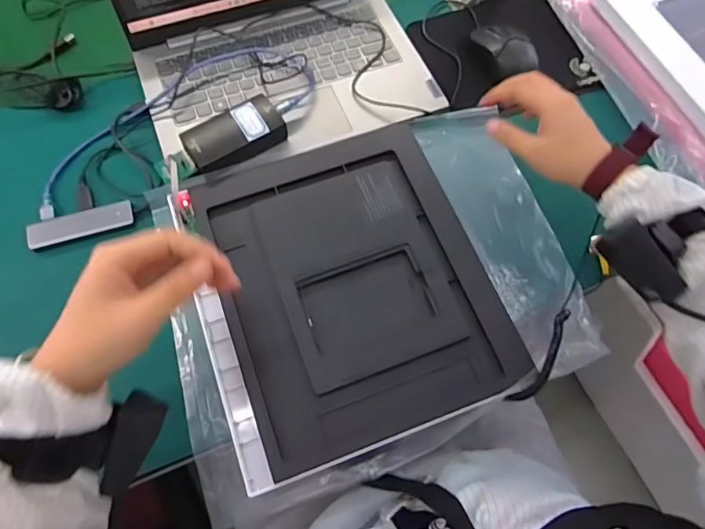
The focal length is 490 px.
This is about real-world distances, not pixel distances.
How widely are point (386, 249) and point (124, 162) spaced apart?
1.017ft

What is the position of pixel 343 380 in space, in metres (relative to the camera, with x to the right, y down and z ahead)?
(-0.008, 0.104, 0.446)

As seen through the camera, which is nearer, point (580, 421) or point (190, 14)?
point (190, 14)

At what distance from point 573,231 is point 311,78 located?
0.34 metres

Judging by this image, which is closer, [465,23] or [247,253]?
[247,253]

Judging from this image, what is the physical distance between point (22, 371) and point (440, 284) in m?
0.34

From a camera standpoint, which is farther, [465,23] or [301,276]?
[465,23]

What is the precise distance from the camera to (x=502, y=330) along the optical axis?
1.503ft

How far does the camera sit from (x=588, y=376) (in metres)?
1.24

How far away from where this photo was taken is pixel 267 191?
515mm

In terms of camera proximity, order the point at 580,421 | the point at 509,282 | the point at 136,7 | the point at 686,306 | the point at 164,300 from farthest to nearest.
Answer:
the point at 580,421 > the point at 136,7 > the point at 509,282 > the point at 686,306 > the point at 164,300

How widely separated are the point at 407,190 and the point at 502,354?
0.622 ft

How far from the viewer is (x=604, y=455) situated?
121.2 centimetres

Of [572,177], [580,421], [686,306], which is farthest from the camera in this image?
[580,421]

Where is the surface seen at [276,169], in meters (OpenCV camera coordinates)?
(-0.081, -0.101, 0.527)

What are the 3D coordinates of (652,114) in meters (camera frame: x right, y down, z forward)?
(0.347, -0.173, 0.573)

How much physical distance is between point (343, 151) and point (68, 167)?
0.989 feet

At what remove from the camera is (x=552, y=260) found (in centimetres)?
51.7

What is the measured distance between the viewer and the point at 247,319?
1.508 feet

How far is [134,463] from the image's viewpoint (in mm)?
351

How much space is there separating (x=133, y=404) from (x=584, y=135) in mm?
424

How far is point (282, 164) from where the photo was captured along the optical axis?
530 mm

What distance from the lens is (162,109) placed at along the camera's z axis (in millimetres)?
565
